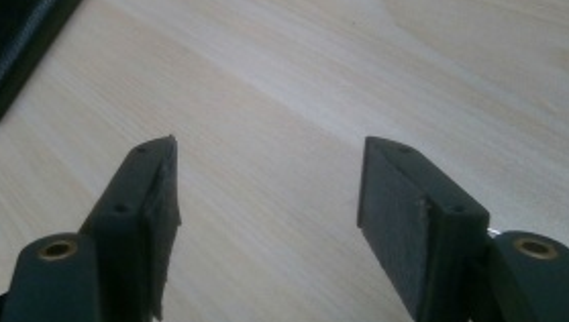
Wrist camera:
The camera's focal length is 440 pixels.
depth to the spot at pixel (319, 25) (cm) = 19.4
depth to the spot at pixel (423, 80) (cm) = 17.1
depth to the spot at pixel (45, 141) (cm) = 21.1
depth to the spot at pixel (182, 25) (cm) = 21.7
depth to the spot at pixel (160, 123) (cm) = 19.6
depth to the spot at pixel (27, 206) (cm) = 19.7
